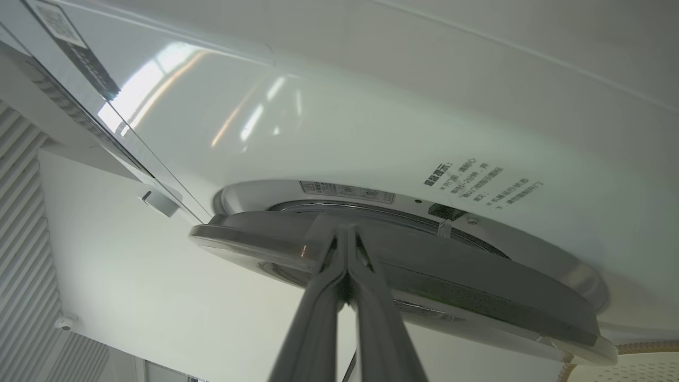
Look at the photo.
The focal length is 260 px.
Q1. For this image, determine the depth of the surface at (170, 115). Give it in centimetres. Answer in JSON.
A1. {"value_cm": 12.7}

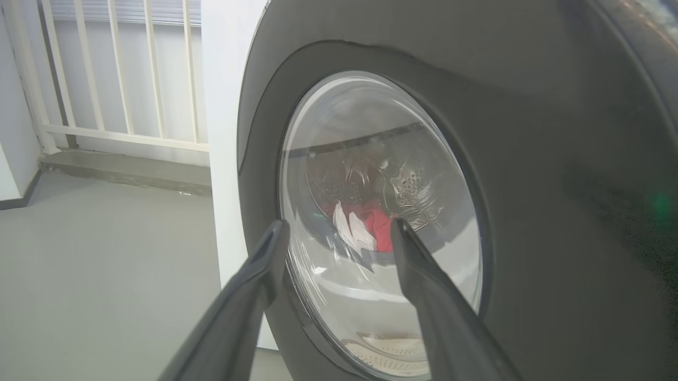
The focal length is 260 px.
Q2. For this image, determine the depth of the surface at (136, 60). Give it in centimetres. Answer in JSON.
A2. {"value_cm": 105.3}

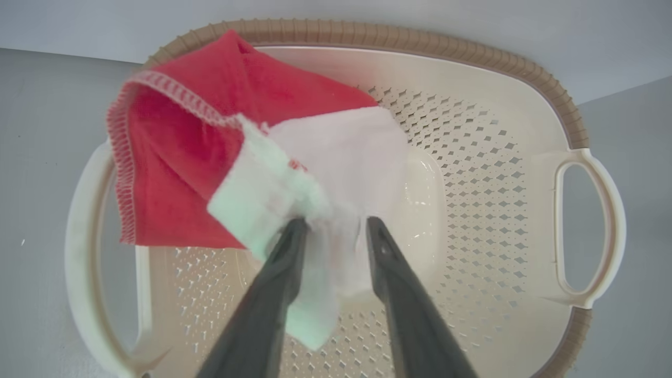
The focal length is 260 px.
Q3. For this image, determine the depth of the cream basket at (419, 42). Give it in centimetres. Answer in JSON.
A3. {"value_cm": 15.1}

